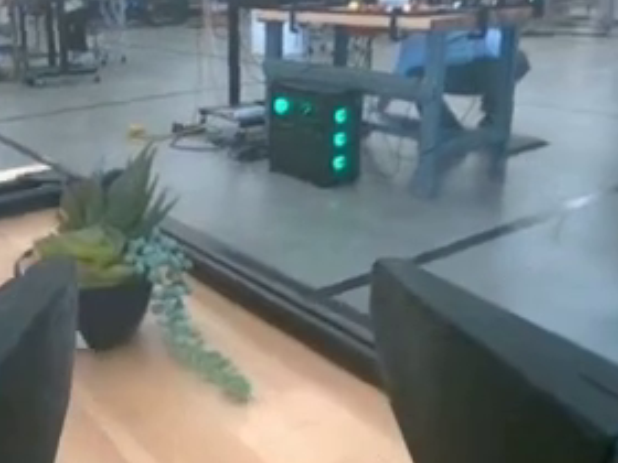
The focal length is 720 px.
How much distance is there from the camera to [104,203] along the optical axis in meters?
0.517

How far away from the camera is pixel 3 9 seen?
3.531 meters

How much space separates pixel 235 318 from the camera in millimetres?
558

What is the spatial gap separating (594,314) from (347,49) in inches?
62.72

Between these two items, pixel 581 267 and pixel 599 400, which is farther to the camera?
pixel 581 267

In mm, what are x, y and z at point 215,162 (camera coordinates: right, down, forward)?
(-494, -363, 3725)

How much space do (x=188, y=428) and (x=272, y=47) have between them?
3.187 meters

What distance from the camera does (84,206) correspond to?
52.0 centimetres

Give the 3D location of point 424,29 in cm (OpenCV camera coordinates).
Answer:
(46.4, -83.5, 305.3)

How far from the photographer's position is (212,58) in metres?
3.701

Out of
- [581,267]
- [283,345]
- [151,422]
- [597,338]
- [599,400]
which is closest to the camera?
[599,400]

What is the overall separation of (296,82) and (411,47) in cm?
53.8

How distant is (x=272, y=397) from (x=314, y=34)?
3.119 metres

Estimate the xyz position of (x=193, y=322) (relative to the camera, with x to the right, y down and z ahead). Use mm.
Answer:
(-88, 69, 543)

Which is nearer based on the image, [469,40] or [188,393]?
[188,393]

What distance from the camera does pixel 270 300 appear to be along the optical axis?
549 mm

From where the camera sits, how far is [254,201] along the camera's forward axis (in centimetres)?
315.8

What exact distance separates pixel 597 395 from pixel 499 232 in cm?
297.9

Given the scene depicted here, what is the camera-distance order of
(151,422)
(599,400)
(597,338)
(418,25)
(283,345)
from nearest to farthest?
(599,400), (151,422), (283,345), (597,338), (418,25)

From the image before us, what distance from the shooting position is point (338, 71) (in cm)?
334.1

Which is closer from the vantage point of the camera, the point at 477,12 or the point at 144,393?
the point at 144,393

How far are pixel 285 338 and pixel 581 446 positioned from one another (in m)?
0.470

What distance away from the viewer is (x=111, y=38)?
3648 millimetres
